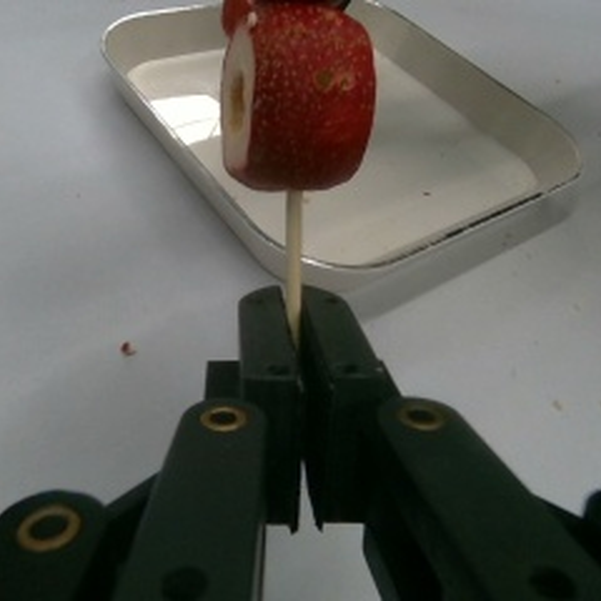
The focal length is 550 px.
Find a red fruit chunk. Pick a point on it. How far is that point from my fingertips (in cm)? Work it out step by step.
Where the fingertips would meet: pixel (277, 336), depth ≈ 11.4 cm
Red fruit chunk: pixel (299, 61), depth ≈ 7.7 cm
Ahead = object depth - fingertip depth = 7.7 - 11.4 = -3.7 cm
Right of the fingertips ≈ 0.0 cm
Down from the fingertips ≈ -4.2 cm
Distance = √(ahead² + right² + down²) = √((-3.7)² + 0.0² + (-4.2)²) = 5.6 cm
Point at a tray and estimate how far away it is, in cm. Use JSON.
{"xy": [472, 156], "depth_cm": 22.2}
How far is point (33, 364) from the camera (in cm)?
13.7
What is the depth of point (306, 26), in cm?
7.8
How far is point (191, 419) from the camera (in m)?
0.070
